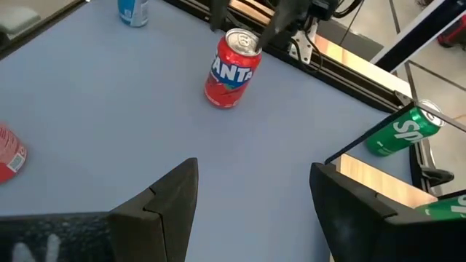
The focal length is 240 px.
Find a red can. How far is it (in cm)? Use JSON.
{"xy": [237, 60], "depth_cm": 32.2}
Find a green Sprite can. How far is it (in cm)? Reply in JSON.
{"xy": [418, 124], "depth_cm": 38.9}
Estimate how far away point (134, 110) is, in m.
0.361
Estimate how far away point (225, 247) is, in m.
0.305
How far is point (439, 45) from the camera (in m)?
2.993
